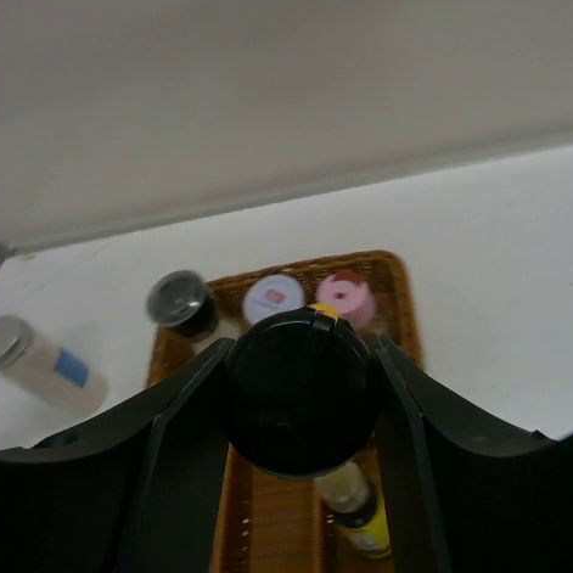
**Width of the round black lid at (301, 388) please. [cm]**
Close to 3.9 cm.

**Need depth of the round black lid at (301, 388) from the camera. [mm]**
Roughly 115 mm.

